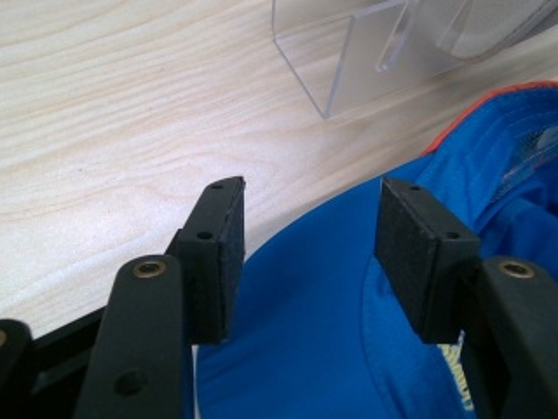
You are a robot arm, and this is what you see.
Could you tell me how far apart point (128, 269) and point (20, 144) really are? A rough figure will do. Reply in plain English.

approx 158 mm

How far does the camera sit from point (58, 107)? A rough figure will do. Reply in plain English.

Its depth is about 199 mm.

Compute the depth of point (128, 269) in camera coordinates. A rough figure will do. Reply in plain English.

Approximately 74 mm.

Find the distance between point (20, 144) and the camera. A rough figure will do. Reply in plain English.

I'd estimate 189 mm.

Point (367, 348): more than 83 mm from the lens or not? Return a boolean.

True

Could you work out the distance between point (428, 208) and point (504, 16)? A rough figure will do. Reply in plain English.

It's about 117 mm.

